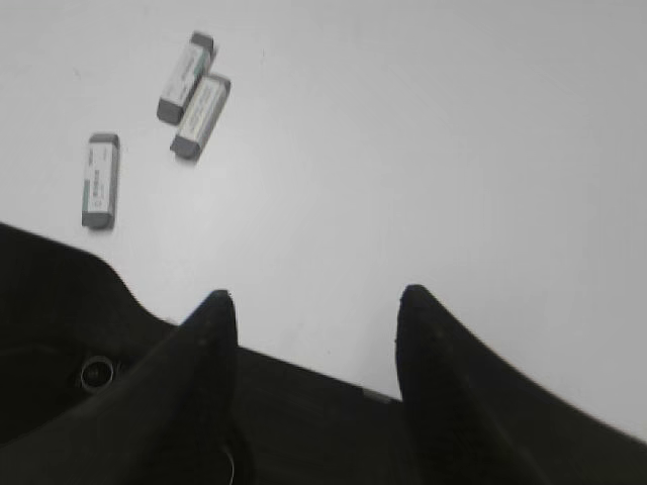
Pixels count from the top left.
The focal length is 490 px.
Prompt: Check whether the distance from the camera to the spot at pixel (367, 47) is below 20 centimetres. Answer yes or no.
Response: no

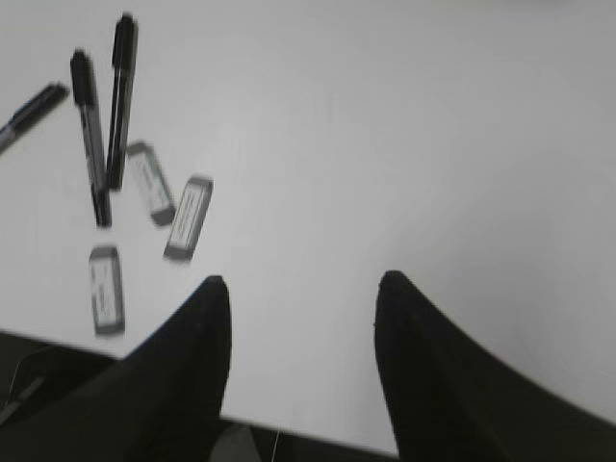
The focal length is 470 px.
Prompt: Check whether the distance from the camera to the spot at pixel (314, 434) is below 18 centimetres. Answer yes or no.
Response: no

